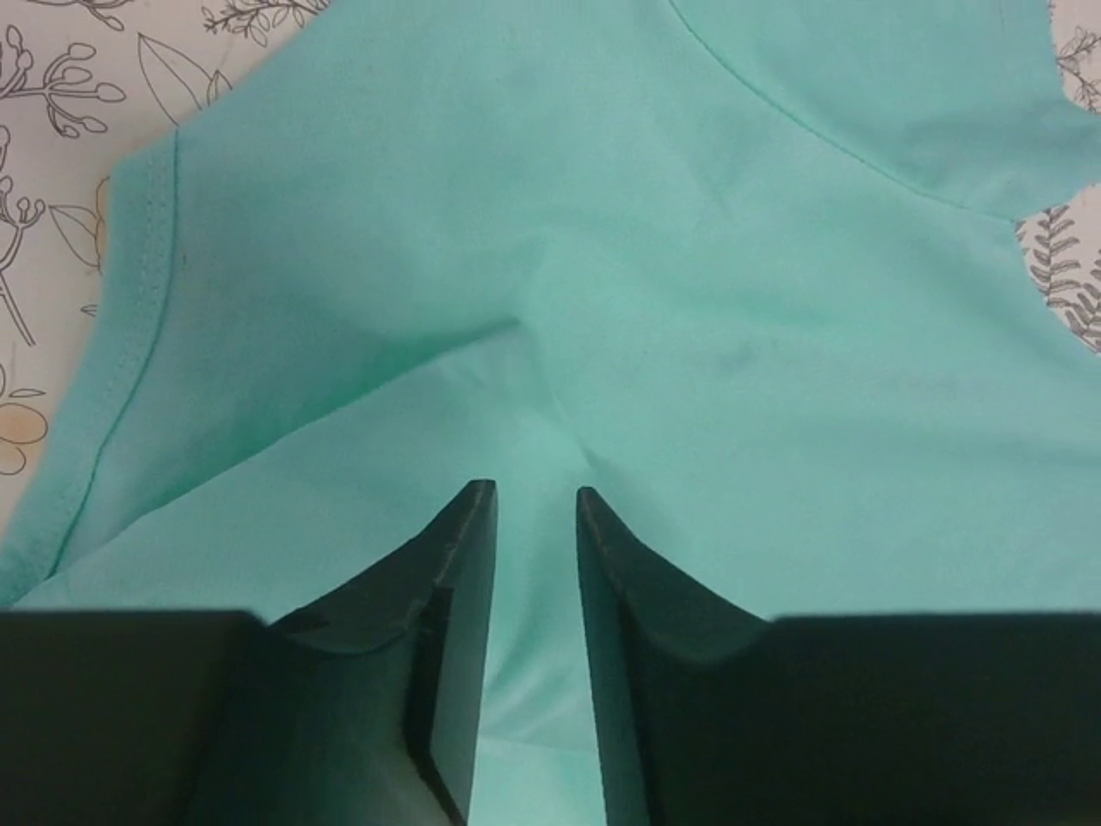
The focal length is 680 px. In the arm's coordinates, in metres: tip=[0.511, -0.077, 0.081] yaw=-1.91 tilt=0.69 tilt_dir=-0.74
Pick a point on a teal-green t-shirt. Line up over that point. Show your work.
Teal-green t-shirt: at (678, 257)
Where the gripper would land: (476, 436)
Offset right in the picture ≈ 0.066 m
Offset up in the picture ≈ 0.052 m
Picture right, in the arm's axes = (cos(yaw), sin(yaw)) = (cos(-1.91), sin(-1.91)) = (-0.333, -0.943)
Picture up, in the arm's axes = (-sin(yaw), cos(yaw)) = (0.943, -0.333)
Move = offset right × picture right + offset up × picture up = 0.066 × (-0.333, -0.943) + 0.052 × (0.943, -0.333) = (0.027, -0.080) m
Target = tip + move = (0.511, -0.077) + (0.027, -0.080) = (0.538, -0.157) m
Length of the move = √(0.027² + (-0.080)²) = 0.084 m
Lined up before moving (within 0.02 m)? 0.084 ≥ 0.02, so no
